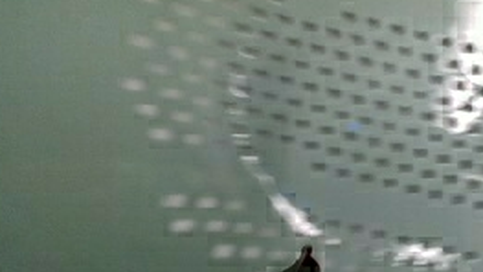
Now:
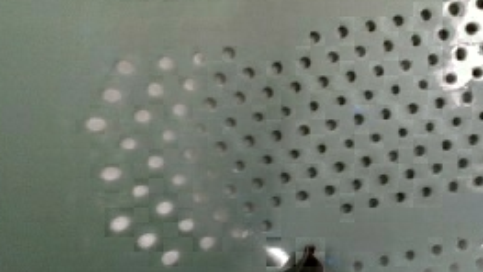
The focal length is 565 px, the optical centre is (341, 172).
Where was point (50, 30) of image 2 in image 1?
out of view
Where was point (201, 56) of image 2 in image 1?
out of view
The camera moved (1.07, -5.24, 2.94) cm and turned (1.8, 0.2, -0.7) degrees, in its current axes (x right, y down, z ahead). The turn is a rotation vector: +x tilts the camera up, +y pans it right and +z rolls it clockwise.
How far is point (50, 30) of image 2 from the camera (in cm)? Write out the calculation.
In image 1: out of view, so can't triangulate
Depth: about 16.5 cm
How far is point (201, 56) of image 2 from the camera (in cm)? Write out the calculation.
In image 1: out of view, so can't triangulate
Depth: about 16.8 cm
